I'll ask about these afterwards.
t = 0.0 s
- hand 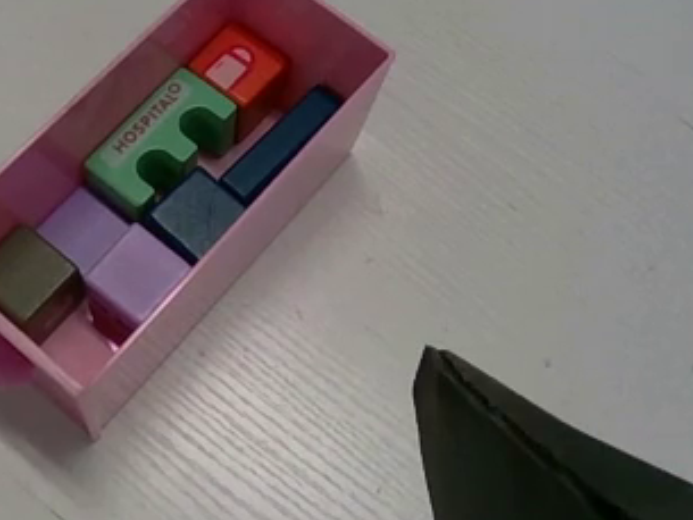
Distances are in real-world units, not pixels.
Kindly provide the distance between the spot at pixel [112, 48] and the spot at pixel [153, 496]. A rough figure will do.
That's roughly 20 centimetres.
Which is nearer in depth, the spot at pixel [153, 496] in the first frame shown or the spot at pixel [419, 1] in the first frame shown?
It looks like the spot at pixel [153, 496] in the first frame shown is nearer.
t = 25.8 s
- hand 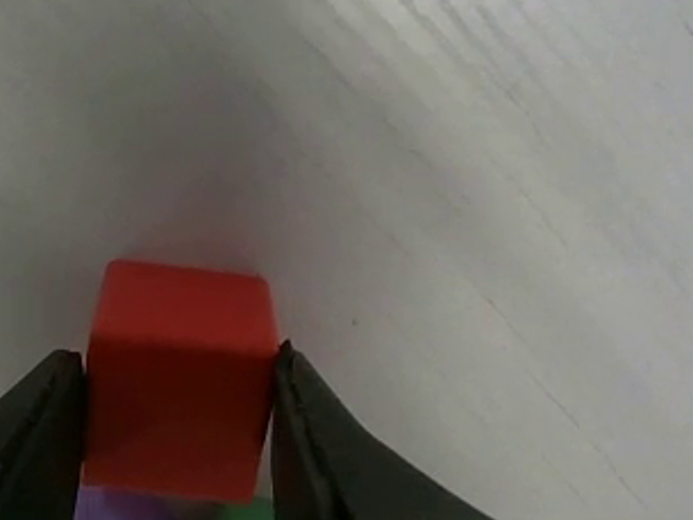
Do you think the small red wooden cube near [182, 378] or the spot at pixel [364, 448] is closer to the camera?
That would be the spot at pixel [364, 448].
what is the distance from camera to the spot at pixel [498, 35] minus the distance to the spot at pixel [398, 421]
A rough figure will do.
That's about -3 centimetres.
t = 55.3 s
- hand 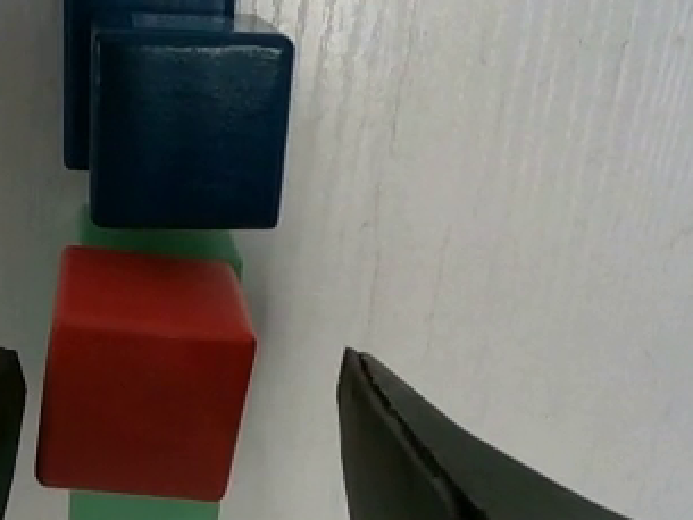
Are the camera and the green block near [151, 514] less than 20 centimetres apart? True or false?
true
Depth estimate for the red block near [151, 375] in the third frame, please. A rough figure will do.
Looks like 13 centimetres.
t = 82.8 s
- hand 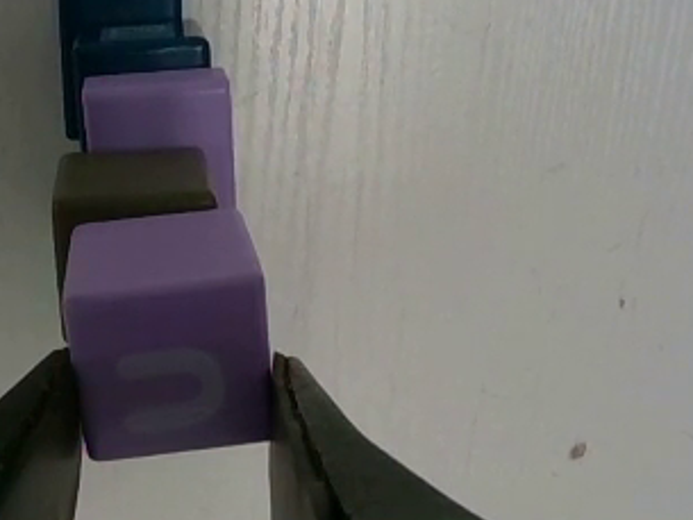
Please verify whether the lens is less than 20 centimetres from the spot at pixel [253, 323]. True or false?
true
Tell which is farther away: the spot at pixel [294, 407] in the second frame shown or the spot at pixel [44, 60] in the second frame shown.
The spot at pixel [44, 60] in the second frame shown, it's more distant.
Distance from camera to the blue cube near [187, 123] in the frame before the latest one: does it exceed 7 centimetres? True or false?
true
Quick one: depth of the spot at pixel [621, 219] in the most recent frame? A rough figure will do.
Roughly 28 centimetres from the viewpoint.
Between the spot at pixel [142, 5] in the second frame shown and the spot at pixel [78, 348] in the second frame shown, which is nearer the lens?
That's the spot at pixel [142, 5] in the second frame shown.
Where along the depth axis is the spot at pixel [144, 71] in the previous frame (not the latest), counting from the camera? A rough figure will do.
Maybe 13 centimetres.
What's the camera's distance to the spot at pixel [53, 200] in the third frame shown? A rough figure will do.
Around 17 centimetres.
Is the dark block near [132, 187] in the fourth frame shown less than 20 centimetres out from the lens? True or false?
true
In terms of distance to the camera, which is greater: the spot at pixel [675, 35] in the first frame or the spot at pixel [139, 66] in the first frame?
My answer is the spot at pixel [675, 35] in the first frame.
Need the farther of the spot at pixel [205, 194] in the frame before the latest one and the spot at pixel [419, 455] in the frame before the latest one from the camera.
the spot at pixel [205, 194] in the frame before the latest one
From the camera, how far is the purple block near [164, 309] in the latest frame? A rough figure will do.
I'd say 13 centimetres.
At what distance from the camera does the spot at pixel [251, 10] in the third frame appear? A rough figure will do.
17 centimetres, roughly.
